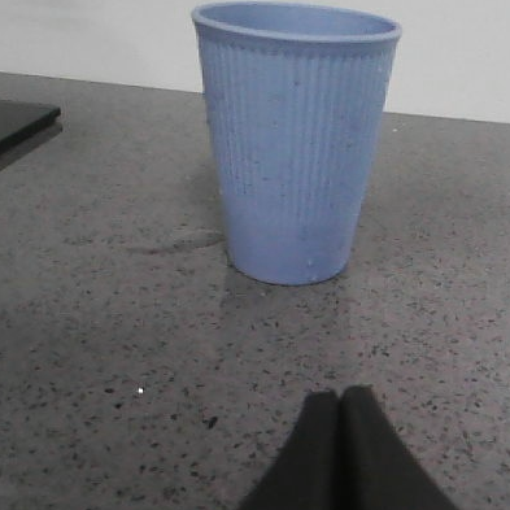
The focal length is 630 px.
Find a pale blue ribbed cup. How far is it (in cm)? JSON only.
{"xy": [295, 75], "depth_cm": 22.5}
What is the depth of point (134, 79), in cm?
54.7
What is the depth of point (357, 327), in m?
0.258
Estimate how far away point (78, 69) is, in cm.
54.6
